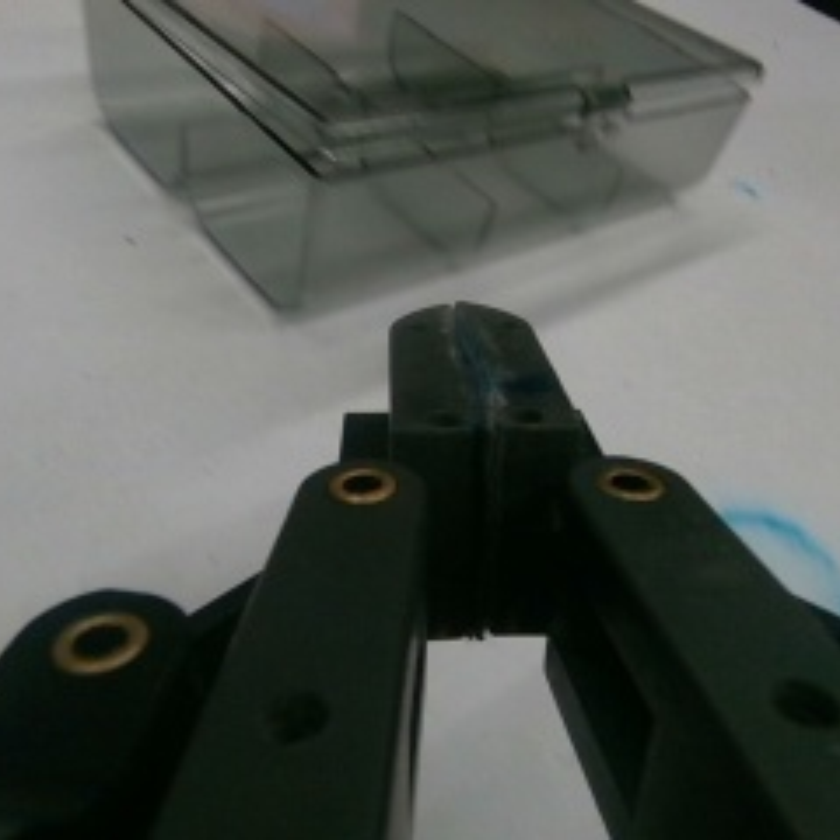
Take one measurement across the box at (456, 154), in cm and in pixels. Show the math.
Real size: about 20.0 cm
Opposite edges: (134, 154), (715, 154)
Size in the image = 715 - 134 = 581 px
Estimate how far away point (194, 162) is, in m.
0.206
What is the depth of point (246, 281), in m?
0.205
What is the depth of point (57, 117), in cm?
23.9
